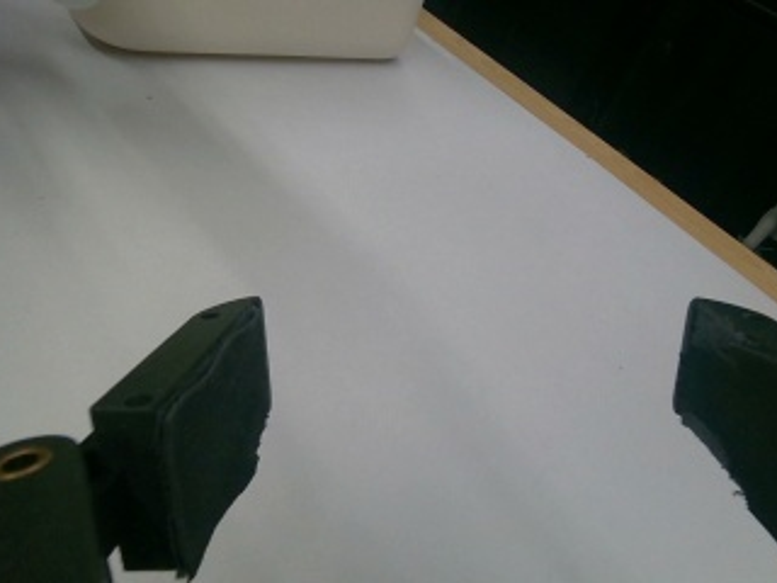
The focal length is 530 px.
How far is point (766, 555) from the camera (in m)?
0.213
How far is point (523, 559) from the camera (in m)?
0.180
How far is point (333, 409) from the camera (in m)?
0.198
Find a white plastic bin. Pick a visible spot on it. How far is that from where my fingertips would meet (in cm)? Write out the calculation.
Where the fingertips would meet: pixel (468, 322), depth ≈ 11.2 cm
White plastic bin: pixel (346, 30), depth ≈ 38.9 cm
Ahead = object depth - fingertip depth = 38.9 - 11.2 = 27.7 cm
Right of the fingertips ≈ -6.8 cm
Down from the fingertips ≈ -19.9 cm
Total distance = sqrt(ahead^2 + right^2 + down^2) = sqrt(27.7^2 + (-6.8)^2 + (-19.9)^2) = 34.8 cm
